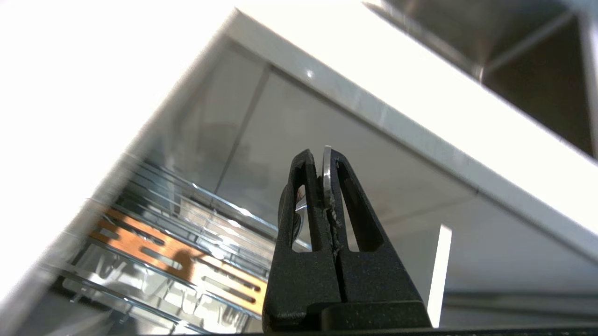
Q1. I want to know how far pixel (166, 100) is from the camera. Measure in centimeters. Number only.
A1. 24.9

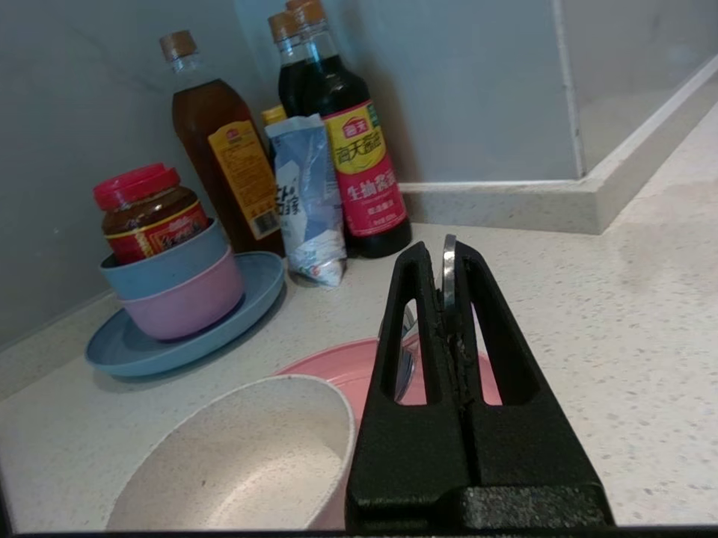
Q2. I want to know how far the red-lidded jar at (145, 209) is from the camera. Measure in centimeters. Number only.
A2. 45.3

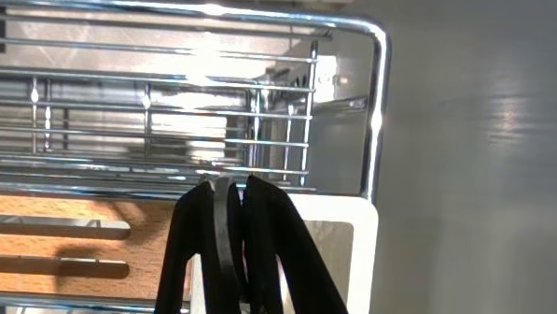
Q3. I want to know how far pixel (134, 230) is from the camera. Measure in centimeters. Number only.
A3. 25.9

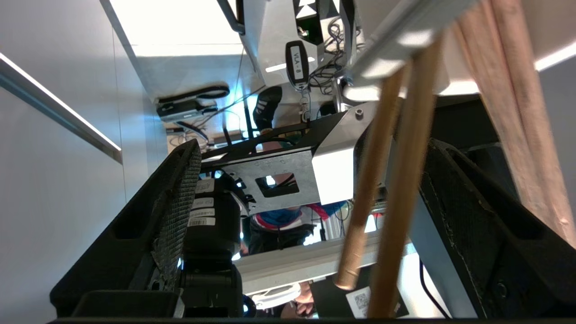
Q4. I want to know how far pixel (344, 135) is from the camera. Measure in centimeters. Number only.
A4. 34.3

